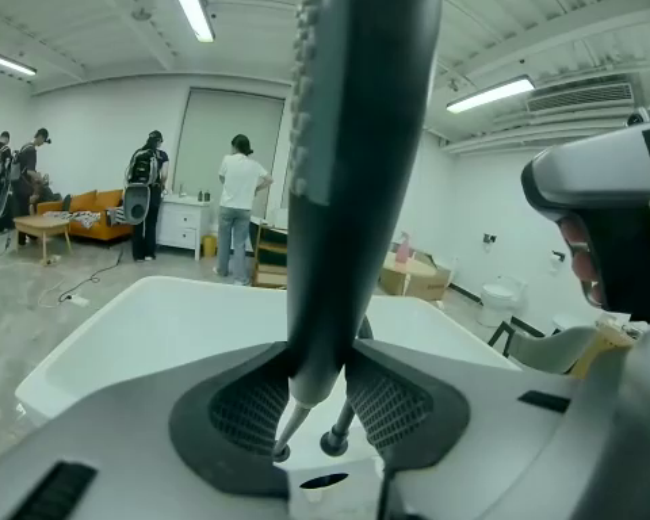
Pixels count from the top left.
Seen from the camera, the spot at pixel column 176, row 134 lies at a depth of 2.31 metres.
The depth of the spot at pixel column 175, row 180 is 2.54 metres.
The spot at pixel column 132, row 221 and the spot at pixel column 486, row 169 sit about 5.23 metres from each other.
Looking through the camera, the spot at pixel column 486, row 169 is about 2.90 metres away.
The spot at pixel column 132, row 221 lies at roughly 1.69 metres from the camera.
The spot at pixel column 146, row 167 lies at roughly 1.67 metres from the camera.
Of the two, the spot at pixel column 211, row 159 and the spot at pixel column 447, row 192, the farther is the spot at pixel column 447, row 192.
